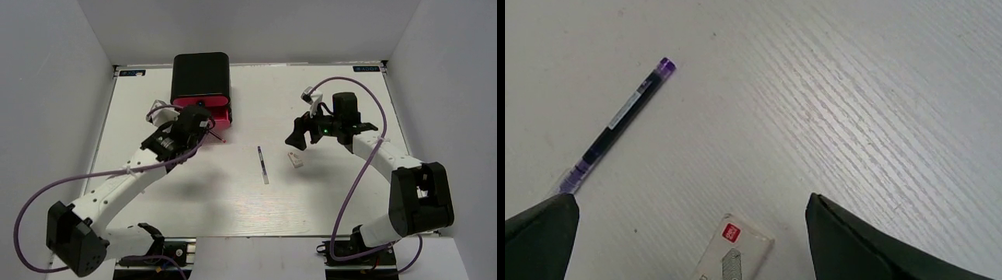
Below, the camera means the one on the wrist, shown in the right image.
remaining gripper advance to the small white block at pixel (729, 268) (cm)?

Approx. 2.1 cm.

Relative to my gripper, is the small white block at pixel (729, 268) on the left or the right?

For the small white block at pixel (729, 268), it's right.

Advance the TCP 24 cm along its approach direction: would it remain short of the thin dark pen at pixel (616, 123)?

no

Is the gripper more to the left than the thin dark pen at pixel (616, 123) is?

no

